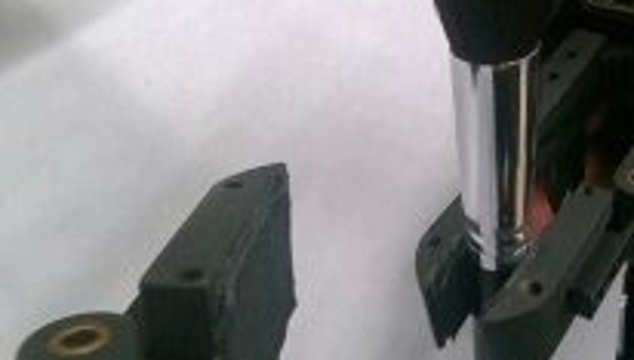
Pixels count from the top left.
Q1. Estimate depth: pixel (604, 260).
(a) 5 in
(b) 10 in
A1. (a) 5 in

Q2. How much is the distance from pixel (16, 235) to pixel (161, 173)? Roughly is fine.
A2. 2 in

Q3. Need the farther of pixel (161, 173) and pixel (16, 235) from the camera.
(a) pixel (16, 235)
(b) pixel (161, 173)
A3. (b) pixel (161, 173)

Q4. How far into the scene is pixel (370, 69), counting from the camera?
(a) 3 in
(b) 6 in
(c) 1 in
(d) 13 in
A4. (d) 13 in

Q5. Which is nearest the camera out of pixel (632, 216) and pixel (41, 161)?
(a) pixel (632, 216)
(b) pixel (41, 161)
A5. (a) pixel (632, 216)

Q6. So how far away from us is pixel (601, 253) in this picture?
(a) 5 in
(b) 11 in
A6. (a) 5 in

